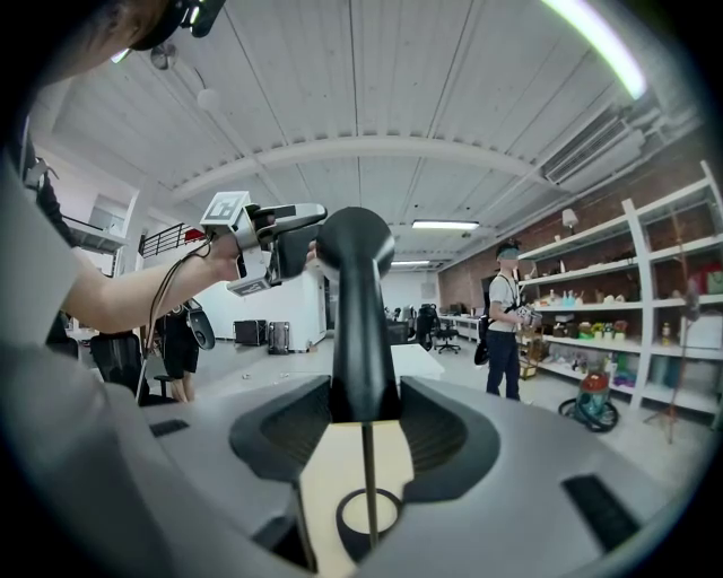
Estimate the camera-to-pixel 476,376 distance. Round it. 2.1 m
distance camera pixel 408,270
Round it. 4.9 m
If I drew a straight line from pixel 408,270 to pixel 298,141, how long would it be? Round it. 4.2 m
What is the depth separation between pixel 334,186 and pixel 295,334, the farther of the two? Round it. 2.2 m
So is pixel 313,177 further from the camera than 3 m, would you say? no
